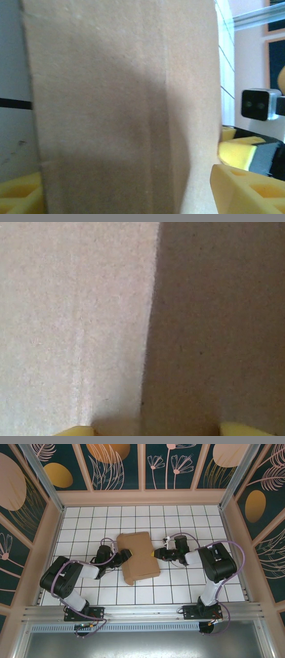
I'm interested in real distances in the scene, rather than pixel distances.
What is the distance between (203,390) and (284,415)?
0.110 feet

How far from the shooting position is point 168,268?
79mm

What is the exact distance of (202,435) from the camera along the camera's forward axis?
9.2cm

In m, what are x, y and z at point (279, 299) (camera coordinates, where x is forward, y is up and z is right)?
(0.104, 0.008, 0.036)

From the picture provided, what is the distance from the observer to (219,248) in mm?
87

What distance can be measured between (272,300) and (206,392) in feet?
0.10

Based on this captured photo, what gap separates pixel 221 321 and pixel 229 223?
0.02 metres

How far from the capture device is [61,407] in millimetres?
108

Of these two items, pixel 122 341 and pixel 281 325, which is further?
pixel 281 325

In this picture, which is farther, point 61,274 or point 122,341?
point 61,274

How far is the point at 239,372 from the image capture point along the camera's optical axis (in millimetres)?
97

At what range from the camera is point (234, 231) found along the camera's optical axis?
90 mm

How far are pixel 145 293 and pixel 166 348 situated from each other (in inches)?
0.47

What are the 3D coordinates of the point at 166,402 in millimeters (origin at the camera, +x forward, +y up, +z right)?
(84, -15, 5)

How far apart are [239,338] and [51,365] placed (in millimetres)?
52

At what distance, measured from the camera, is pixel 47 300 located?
0.12 metres

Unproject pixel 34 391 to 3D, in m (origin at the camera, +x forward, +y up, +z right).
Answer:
(0.124, -0.019, -0.032)

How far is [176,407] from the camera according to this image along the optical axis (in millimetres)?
86

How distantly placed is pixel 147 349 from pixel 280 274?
0.151ft

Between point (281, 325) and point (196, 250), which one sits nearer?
point (196, 250)

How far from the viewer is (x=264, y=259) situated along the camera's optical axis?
9.8 cm
